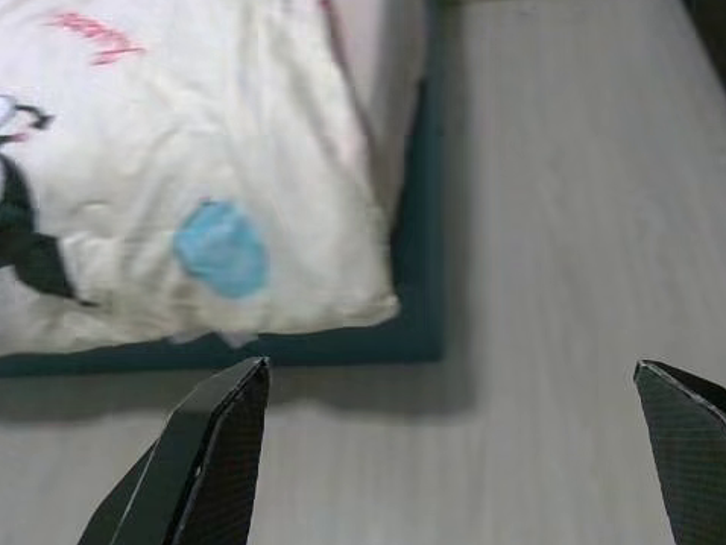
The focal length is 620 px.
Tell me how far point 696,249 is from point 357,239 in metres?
0.602

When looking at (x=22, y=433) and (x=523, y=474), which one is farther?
(x=22, y=433)

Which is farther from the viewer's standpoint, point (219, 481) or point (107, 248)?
point (107, 248)

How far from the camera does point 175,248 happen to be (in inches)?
23.41

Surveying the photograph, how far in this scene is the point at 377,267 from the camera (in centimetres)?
56.5

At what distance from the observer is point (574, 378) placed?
2.677 feet

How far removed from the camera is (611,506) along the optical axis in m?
0.712

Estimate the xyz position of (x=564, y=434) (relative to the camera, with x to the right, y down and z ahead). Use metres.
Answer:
(0.256, 0.207, 0.773)

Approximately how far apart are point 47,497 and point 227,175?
0.586 meters

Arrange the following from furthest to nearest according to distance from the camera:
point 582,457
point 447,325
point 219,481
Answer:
1. point 447,325
2. point 582,457
3. point 219,481

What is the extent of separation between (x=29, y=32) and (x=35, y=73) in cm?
8.1

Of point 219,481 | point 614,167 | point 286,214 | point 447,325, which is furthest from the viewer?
point 614,167

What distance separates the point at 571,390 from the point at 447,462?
0.626 ft

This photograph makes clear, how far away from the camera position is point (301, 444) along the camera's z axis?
838 millimetres

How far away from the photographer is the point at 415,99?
2.772ft

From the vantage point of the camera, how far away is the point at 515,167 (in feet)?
3.498

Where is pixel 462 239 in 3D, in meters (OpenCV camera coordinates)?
(0.160, -0.052, 0.994)

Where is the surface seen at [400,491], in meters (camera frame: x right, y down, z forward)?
(0.047, 0.275, 0.771)

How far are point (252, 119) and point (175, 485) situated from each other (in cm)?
53.0

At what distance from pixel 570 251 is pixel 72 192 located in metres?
0.676

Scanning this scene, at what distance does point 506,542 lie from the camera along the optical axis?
0.710 meters

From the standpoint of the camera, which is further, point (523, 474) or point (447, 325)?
point (447, 325)

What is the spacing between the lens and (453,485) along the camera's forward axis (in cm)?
76.4
